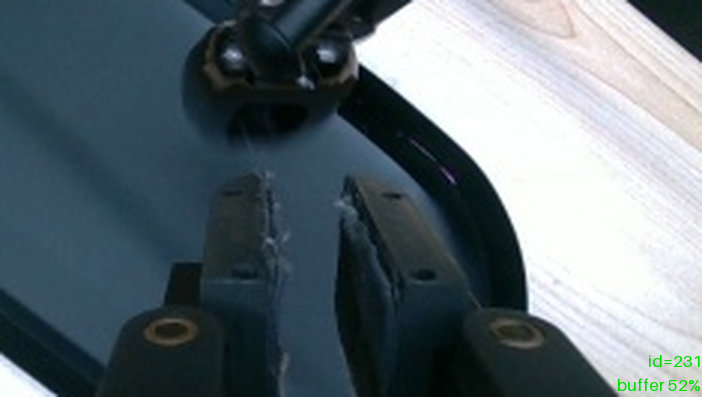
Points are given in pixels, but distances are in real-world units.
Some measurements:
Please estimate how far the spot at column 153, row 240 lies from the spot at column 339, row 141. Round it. Roughly 0.08 m
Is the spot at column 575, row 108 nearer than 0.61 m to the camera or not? Yes
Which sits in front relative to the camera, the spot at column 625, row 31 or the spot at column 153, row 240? The spot at column 153, row 240
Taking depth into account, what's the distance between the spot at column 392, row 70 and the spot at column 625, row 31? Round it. Roughly 0.10 m
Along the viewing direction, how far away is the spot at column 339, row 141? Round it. Roughly 0.26 m
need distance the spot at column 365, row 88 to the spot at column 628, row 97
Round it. Roughly 0.11 m
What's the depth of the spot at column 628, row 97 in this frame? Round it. Roughly 0.29 m
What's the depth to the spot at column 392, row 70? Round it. Roughly 0.27 m
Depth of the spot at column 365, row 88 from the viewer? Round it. Roughly 0.25 m
